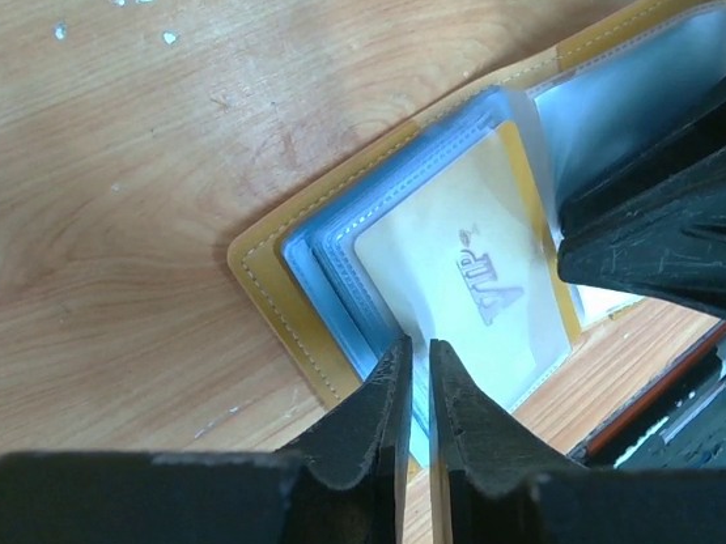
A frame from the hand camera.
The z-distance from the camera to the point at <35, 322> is 12.0 centimetres.
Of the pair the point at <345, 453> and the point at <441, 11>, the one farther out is the point at <441, 11>.
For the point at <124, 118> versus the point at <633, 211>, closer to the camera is the point at <124, 118>.
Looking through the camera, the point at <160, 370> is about 13.6 centimetres away.
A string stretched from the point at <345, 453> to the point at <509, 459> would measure 2.2 centimetres.
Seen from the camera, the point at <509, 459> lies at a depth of 7.3 centimetres.
